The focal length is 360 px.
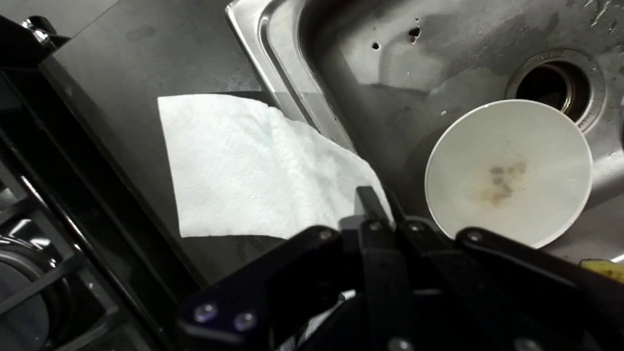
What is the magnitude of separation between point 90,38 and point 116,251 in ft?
0.667

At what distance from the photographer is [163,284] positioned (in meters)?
0.357

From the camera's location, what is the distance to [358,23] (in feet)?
1.423

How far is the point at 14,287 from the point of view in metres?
0.320

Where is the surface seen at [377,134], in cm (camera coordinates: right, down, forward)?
(8.4, -5.3, 46.4)

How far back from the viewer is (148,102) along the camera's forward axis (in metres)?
0.352

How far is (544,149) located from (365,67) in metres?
0.228

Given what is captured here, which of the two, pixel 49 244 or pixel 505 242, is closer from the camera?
pixel 505 242

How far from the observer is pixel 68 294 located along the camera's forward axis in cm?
33.3

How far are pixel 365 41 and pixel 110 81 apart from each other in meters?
0.287

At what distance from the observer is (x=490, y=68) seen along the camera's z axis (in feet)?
1.444

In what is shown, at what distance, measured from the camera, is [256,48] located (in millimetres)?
325

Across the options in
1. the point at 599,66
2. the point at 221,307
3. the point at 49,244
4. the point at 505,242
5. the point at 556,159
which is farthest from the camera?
the point at 599,66

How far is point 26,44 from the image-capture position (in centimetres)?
36.9

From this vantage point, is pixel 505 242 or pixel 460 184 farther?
pixel 460 184

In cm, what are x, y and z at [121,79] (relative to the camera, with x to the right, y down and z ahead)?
(-18.6, -9.4, 34.8)

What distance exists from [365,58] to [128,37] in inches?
10.34

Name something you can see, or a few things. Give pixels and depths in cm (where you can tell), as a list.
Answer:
- thin white paper towel sheet (244, 165)
- round white bowl (541, 176): 42.0 cm
